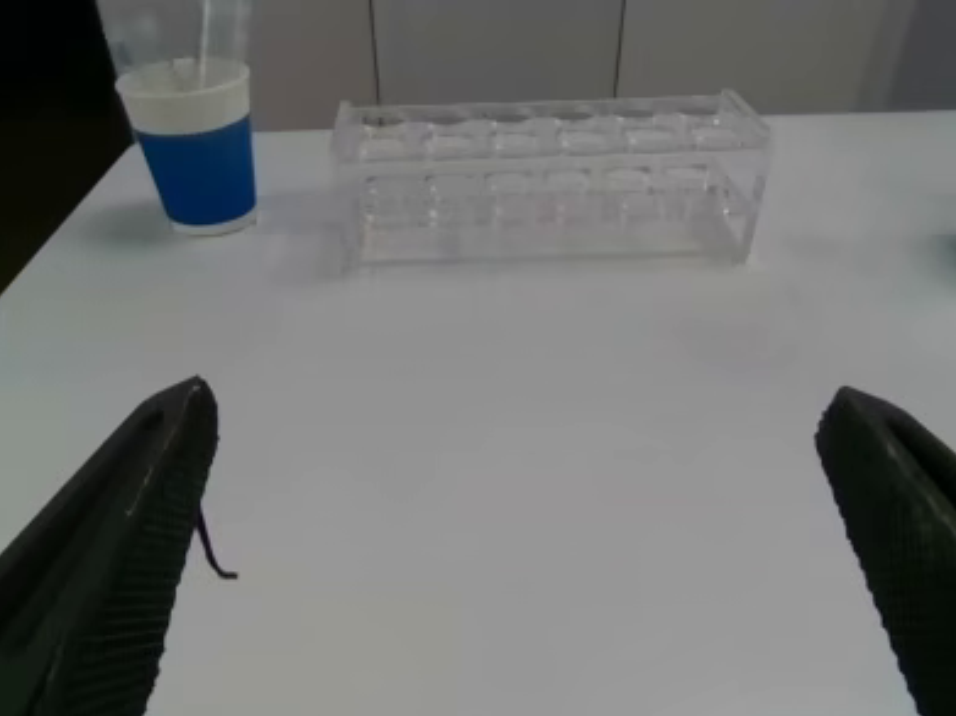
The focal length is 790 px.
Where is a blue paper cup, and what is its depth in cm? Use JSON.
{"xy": [182, 96], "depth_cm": 44.3}
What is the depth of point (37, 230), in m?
2.255
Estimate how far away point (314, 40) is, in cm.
122.1
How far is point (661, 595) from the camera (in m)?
0.279
